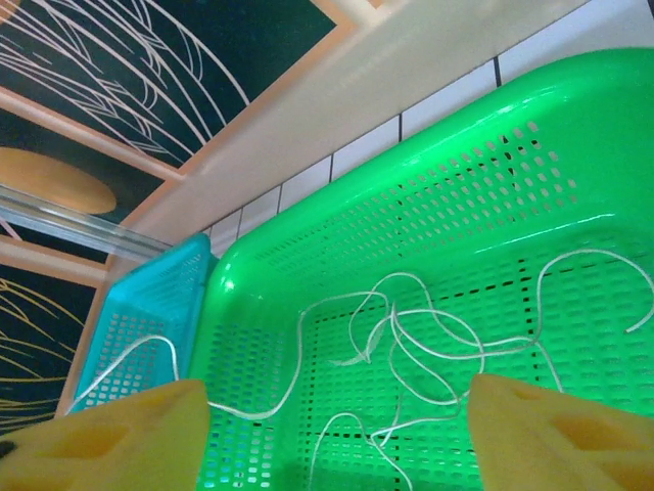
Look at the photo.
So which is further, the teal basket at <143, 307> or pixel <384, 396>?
teal basket at <143, 307>
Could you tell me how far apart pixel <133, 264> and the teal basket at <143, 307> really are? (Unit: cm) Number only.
15.0
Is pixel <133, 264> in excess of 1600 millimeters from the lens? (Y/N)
N.
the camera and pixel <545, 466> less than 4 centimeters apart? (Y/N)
N.
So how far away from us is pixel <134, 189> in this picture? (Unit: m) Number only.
0.596
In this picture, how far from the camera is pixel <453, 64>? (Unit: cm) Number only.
34.6
